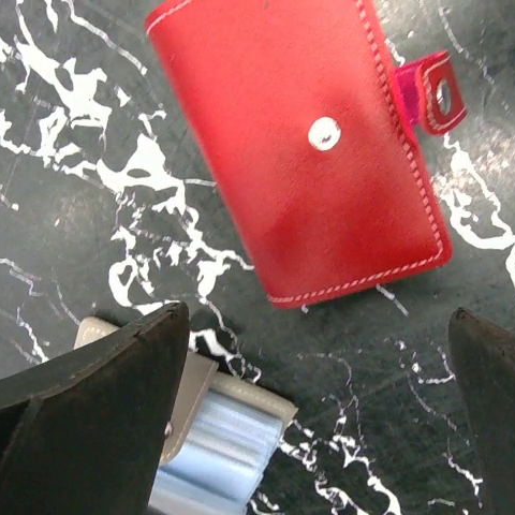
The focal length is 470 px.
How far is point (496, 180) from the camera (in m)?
0.181
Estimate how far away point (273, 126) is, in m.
0.142
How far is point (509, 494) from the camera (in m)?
0.103
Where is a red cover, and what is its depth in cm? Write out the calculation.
Pixel: (277, 64)
Opposite edges: (209, 164), (401, 101)
Size in pixels = √((401 - 209)² + (164 - 101)²) = 202 px
True size ≈ 6.4 cm
Distance = focal length × true size / size in pixels = 470 × 6.4 / 202 = 14.9 cm
